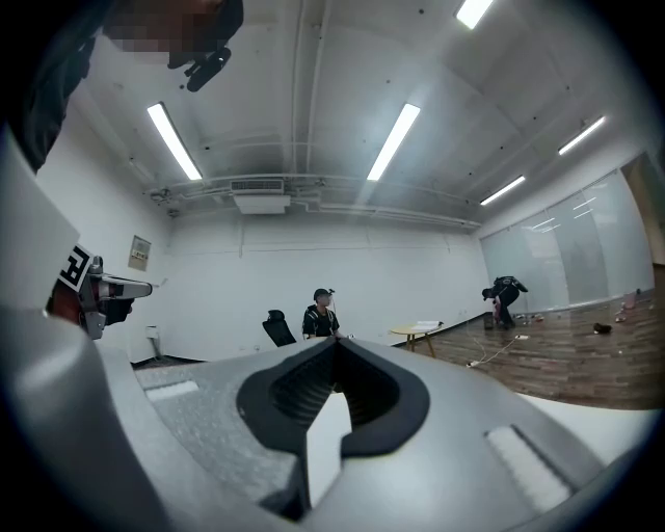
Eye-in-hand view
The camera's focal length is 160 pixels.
If I'm looking through this camera, how far away is the spot at pixel (325, 263)? (Unit: meters)
Around 2.72 m.

hey which is further back, the spot at pixel (457, 182) or the spot at pixel (246, 228)
The spot at pixel (457, 182) is the farther one.

Which is further off, the spot at pixel (233, 312) or the spot at pixel (393, 337)?
The spot at pixel (393, 337) is farther.

Let me know the depth of the spot at pixel (286, 266). (Unit: meters)
Depth: 2.57 m.

